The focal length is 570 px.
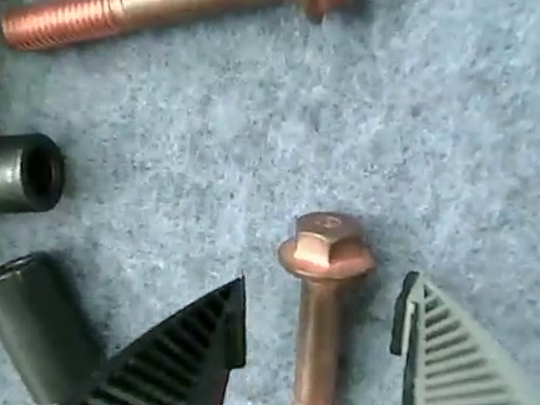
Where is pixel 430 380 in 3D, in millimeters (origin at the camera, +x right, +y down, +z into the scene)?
(26, 29, 92)

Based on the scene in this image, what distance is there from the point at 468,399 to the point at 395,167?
0.160ft

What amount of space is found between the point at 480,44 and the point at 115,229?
0.285 feet

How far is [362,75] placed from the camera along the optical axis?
11.4cm

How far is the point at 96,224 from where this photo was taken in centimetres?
13.0

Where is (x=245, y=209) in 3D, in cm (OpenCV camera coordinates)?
(-0.6, 0.2, 12.5)

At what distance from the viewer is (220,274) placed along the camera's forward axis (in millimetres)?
130

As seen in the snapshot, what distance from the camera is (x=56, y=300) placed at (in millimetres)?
127

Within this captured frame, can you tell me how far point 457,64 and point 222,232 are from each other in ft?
0.197

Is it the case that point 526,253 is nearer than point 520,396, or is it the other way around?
point 520,396

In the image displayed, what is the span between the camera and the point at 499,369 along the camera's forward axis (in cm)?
9.4

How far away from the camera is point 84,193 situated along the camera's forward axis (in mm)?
128

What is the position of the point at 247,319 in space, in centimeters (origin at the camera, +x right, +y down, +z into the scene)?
(-0.5, 2.7, 13.2)

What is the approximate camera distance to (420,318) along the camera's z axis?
10.7 centimetres

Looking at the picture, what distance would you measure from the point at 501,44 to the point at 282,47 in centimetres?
4.2

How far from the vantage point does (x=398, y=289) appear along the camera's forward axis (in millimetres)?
126

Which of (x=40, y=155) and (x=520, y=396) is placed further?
(x=40, y=155)

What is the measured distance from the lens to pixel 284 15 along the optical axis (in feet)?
0.369

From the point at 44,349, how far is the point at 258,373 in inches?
1.94

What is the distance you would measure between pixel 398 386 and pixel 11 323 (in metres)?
0.089
